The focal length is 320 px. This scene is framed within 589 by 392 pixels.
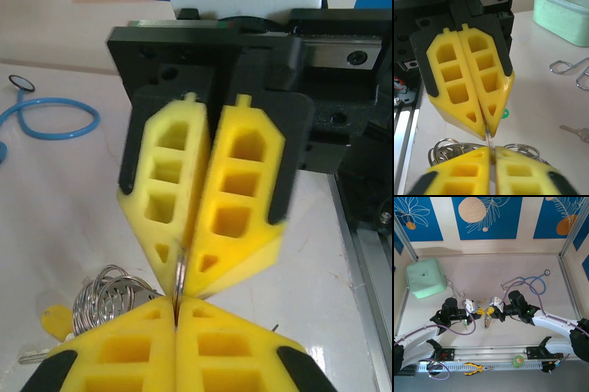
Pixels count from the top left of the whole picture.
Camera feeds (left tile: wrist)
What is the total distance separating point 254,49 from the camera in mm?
104

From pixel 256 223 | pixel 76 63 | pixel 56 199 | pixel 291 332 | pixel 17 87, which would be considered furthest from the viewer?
pixel 76 63

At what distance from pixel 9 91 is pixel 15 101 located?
0.05 meters

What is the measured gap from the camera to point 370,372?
9.65 inches

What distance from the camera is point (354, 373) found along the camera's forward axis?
0.24 meters

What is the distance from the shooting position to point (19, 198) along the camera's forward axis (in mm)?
352

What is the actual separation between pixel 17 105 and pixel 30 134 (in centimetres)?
8.5

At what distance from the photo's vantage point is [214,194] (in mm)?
98

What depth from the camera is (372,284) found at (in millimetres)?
306

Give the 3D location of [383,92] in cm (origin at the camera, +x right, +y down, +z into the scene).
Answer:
(18.6, -10.3, 33.2)

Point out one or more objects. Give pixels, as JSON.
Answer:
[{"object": "thin keyring", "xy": [179, 273]}]

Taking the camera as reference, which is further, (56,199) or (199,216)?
(56,199)

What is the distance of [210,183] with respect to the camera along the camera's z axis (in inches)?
3.91

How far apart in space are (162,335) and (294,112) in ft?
0.23

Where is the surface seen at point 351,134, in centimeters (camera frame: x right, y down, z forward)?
(6.2, -2.4, 13.2)

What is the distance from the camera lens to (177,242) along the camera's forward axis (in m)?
0.10

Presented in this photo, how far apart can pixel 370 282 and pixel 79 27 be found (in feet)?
2.28

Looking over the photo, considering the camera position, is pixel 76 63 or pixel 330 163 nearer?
pixel 330 163
